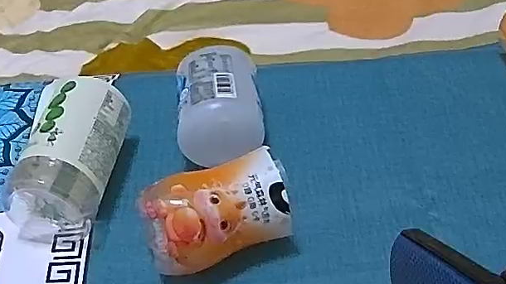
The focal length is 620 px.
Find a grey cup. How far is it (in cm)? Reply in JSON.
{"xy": [216, 106], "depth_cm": 41.3}
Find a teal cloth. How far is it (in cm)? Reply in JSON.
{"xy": [370, 185], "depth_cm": 41.5}
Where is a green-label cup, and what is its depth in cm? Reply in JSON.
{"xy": [71, 156], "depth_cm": 39.0}
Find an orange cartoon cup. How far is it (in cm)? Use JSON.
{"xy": [216, 222], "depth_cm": 34.8}
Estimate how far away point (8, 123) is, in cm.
51.0
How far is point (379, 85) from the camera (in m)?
0.493
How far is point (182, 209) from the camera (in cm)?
34.7
